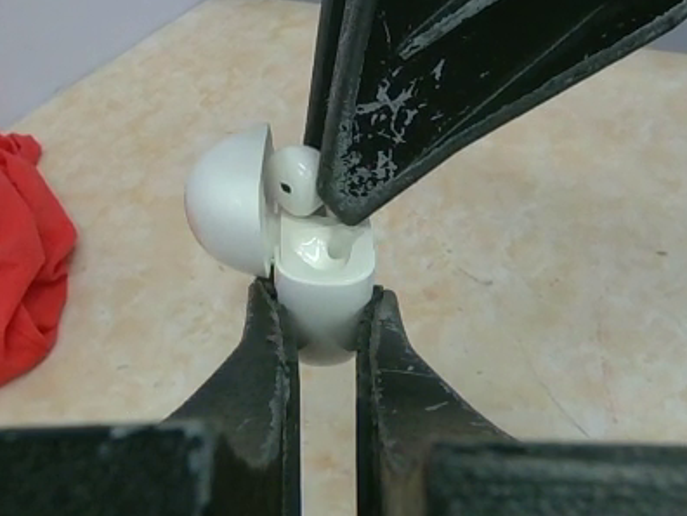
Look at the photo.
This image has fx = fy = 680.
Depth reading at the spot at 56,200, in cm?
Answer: 54.3 centimetres
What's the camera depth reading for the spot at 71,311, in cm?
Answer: 47.8 centimetres
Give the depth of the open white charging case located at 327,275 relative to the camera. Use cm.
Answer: 12.8 centimetres
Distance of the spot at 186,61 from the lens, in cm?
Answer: 74.4 centimetres
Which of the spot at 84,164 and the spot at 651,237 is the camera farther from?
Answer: the spot at 84,164
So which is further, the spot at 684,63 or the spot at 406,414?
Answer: the spot at 684,63
